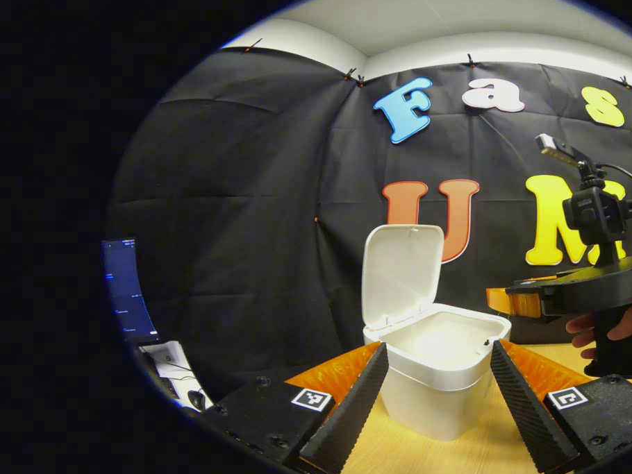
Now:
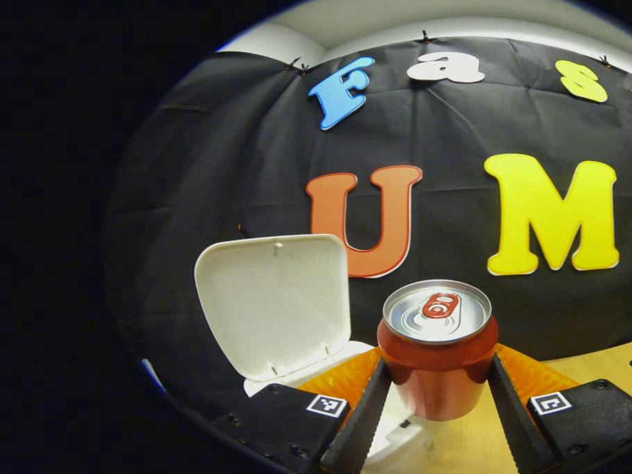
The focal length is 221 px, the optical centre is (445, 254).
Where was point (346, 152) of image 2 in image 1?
[416, 164]
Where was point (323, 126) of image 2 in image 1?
[394, 140]
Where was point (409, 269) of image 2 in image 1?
[467, 258]
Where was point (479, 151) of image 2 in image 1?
[522, 172]
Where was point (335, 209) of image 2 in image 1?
[410, 210]
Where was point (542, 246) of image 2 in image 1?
[565, 245]
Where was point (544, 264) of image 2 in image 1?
[567, 258]
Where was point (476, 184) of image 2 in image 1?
[519, 197]
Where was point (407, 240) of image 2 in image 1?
[467, 237]
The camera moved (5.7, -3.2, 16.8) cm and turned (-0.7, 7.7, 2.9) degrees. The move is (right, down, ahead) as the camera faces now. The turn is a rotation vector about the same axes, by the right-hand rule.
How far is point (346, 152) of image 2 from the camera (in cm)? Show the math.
Match in image 1: (416, 164)
Lens distortion: too large to triangulate
Depth ≈ 47.9 cm
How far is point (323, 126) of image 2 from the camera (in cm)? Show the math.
Match in image 1: (394, 140)
Lens distortion: too large to triangulate
Depth ≈ 47.9 cm
